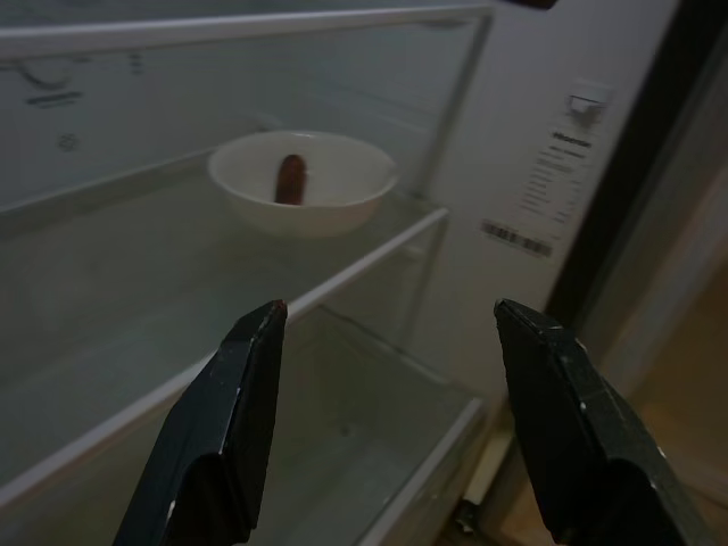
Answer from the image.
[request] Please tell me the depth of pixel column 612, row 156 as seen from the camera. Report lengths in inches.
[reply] 13.2in or so.
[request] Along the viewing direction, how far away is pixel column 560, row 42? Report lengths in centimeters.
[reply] I'd say 32.3cm.
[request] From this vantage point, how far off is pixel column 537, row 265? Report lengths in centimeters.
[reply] Looks like 40.5cm.
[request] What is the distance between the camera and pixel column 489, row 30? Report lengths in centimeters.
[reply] Close to 34.4cm.
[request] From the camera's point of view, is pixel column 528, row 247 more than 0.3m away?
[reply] yes
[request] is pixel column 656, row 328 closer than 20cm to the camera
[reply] no
